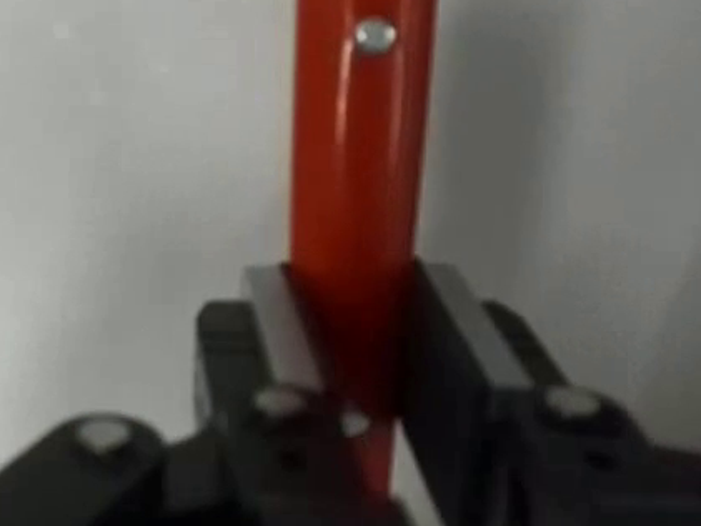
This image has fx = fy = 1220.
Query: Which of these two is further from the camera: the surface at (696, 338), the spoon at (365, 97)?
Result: Looks like the surface at (696, 338).
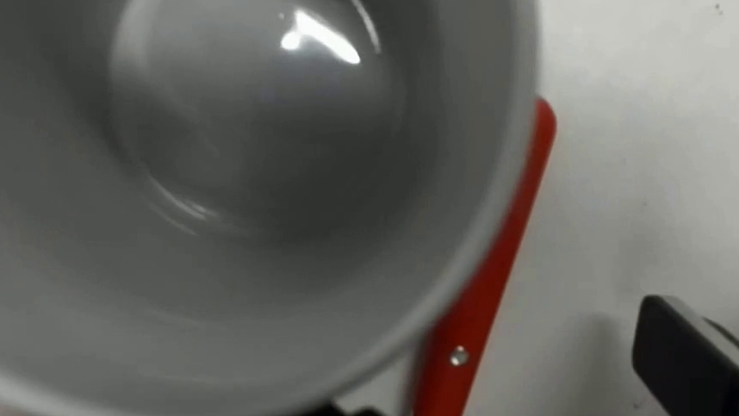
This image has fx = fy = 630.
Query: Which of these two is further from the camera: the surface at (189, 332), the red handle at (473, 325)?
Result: Looks like the red handle at (473, 325).
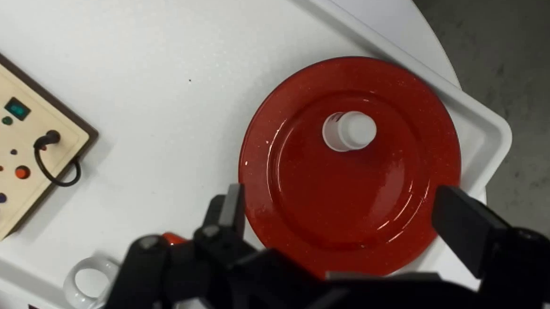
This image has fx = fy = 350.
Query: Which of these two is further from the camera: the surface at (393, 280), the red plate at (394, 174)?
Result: Looks like the red plate at (394, 174).
